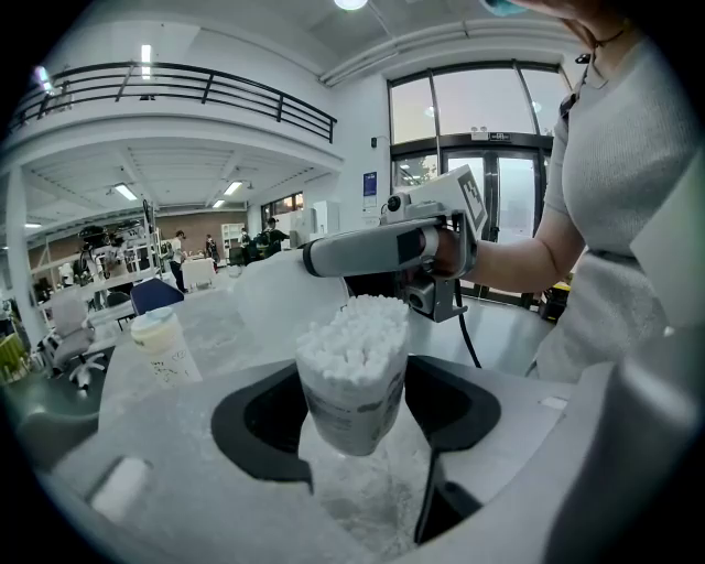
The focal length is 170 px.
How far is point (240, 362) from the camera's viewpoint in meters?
0.33

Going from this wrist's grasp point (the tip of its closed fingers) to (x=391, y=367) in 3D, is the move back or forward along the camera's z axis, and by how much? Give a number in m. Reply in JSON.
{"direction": "back", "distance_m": 0.050}

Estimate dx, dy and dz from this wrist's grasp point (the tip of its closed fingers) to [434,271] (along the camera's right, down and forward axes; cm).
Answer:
(7.6, -6.0, 5.8)

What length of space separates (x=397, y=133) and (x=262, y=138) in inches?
92.73

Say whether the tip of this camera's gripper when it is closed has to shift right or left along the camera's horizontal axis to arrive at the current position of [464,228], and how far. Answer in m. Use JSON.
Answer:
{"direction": "right", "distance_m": 0.094}

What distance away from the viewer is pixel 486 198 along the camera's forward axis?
205.8cm

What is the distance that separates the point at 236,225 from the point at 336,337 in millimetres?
6287

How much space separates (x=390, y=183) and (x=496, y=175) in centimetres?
179.9

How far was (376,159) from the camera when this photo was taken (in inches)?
104.22

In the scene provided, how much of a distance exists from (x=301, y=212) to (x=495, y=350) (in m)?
4.14

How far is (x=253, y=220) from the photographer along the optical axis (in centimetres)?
485.3

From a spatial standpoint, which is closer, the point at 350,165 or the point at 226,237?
the point at 350,165

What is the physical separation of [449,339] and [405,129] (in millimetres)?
3535

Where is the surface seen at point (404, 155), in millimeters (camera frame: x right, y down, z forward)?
(905, -2231, 2590)

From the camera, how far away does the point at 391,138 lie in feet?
8.44

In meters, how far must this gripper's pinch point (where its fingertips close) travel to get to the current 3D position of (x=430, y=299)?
0.10

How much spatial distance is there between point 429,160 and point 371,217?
1.46m

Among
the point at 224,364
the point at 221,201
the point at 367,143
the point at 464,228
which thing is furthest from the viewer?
the point at 221,201

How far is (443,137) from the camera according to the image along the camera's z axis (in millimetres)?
2065

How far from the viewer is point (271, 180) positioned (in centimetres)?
375.2

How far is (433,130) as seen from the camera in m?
2.16

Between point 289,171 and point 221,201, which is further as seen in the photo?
point 221,201

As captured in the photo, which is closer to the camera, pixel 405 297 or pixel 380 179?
pixel 405 297

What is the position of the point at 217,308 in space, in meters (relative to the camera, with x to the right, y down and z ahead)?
(-0.579, 0.132, 0.580)

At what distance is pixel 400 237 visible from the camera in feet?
0.37

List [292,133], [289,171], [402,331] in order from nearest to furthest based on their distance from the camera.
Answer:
[402,331] → [292,133] → [289,171]

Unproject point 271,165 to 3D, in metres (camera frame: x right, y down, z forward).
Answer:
(-1.801, -2.414, 2.978)
